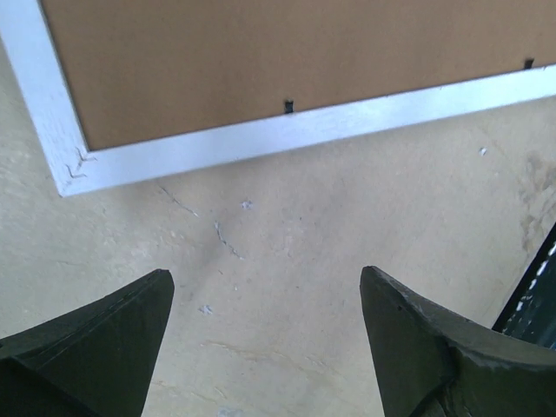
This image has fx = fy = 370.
| depth reading for the point at <555, 234> | 29 centimeters. |
| depth of the point at <142, 362> | 11 centimeters. |
| the point at <79, 60> camera range | 17 centimeters. |
| shallower of the point at <175, 148> and the point at <263, 320> | The point at <175, 148>. |
| measured depth of the point at <268, 162> | 22 centimeters. |
| distance camera to the point at <529, 187> | 27 centimeters. |
